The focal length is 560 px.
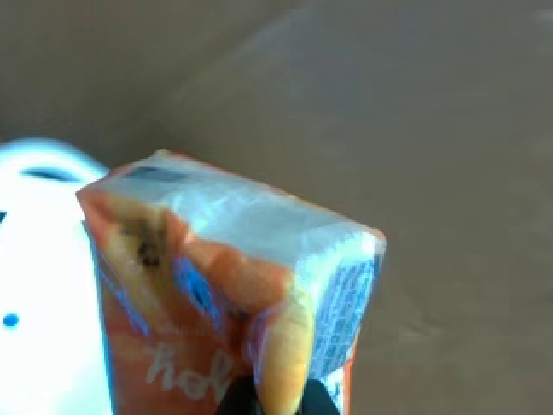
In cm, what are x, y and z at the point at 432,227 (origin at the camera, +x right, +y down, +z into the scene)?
(5.9, 0.8, 20.7)

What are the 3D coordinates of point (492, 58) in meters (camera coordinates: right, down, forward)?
(0.066, -0.045, 0.166)

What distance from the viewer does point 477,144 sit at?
0.600ft

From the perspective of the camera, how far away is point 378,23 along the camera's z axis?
17.2cm

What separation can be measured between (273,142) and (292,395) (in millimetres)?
139

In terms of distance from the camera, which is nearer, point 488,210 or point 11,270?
point 11,270

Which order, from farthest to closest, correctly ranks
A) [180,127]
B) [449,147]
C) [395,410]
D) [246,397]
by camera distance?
[395,410], [180,127], [449,147], [246,397]

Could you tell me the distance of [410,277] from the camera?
0.735ft

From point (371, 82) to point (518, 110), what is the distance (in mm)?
47

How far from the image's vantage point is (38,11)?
0.708 feet

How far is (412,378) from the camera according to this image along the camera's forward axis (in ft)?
0.843

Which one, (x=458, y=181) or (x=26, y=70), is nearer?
(x=458, y=181)

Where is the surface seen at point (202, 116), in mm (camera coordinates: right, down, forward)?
(-29, -35, 216)

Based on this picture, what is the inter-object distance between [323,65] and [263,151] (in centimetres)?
4.4

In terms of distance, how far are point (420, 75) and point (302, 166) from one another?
57 millimetres

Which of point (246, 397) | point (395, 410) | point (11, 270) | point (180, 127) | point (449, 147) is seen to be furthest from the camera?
point (395, 410)

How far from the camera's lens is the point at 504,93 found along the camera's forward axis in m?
0.170

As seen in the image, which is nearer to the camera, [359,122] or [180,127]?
[359,122]

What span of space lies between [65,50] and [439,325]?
0.190 metres

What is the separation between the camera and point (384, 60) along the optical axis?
0.585ft

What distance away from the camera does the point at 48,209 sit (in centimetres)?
16.1

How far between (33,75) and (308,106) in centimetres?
12.2

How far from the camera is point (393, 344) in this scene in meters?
0.249
